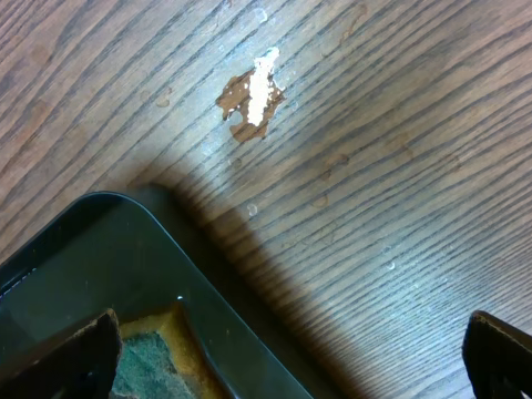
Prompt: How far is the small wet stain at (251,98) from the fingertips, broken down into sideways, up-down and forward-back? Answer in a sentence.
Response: Along the gripper's own axes, the small wet stain at (251,98) is offset from the fingertips by 2.1 centimetres left, 4.2 centimetres up and 11.3 centimetres forward.

